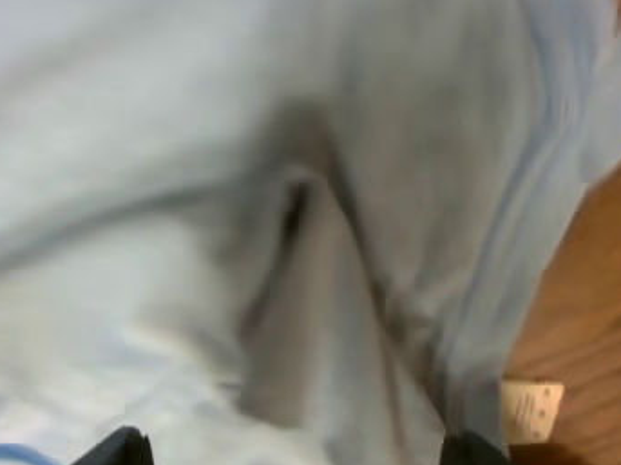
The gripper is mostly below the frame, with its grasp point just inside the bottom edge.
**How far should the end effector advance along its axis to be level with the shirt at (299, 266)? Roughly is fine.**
approximately 10 cm

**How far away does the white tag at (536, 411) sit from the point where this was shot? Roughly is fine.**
approximately 21 cm

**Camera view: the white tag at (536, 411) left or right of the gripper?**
right

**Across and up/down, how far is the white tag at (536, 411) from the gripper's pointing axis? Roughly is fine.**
right: 9 cm, then down: 7 cm

